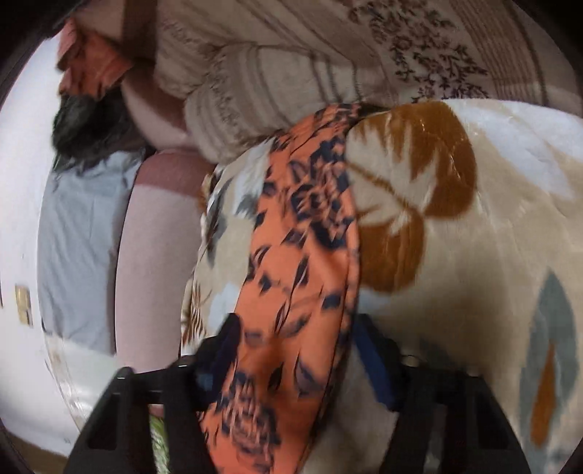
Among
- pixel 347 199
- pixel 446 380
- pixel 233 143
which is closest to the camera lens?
pixel 446 380

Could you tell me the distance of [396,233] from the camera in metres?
0.116

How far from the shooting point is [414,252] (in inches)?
4.15

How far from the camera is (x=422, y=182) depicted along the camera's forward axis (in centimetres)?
10.0

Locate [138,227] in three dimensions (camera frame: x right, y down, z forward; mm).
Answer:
(-360, -67, 418)

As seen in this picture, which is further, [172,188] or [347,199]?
[172,188]

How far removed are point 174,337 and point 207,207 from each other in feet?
1.023

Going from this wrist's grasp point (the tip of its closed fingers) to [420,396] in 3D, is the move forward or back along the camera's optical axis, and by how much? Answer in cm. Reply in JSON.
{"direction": "back", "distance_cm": 7.4}

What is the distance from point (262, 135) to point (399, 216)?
0.229 meters

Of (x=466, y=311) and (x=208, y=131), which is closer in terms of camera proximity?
(x=466, y=311)

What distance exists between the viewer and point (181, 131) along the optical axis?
1.261 feet

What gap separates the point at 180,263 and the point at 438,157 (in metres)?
0.483

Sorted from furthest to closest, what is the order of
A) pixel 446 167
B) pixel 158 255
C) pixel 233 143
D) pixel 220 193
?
pixel 158 255 → pixel 220 193 → pixel 233 143 → pixel 446 167

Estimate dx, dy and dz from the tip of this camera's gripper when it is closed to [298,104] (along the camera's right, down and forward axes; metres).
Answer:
(0.002, -0.190, 0.059)

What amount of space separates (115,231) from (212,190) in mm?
307

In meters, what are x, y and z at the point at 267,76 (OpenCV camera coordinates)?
(-0.028, -0.186, 0.174)

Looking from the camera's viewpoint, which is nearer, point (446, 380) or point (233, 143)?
point (446, 380)

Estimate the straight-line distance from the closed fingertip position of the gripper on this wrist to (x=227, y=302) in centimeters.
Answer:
16.9

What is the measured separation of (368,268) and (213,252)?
0.922ft

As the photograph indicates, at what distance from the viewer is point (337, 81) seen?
14.1 centimetres

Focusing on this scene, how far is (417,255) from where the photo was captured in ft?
0.342

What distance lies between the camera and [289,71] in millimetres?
155

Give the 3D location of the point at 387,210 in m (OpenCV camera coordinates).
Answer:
(0.054, -0.027, 0.122)

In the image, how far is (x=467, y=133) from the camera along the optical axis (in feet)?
0.245

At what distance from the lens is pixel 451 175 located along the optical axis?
0.280 ft

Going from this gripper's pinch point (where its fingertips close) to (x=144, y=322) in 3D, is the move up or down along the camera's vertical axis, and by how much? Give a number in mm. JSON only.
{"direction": "down", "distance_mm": 121}

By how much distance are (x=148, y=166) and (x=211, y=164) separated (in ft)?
0.572
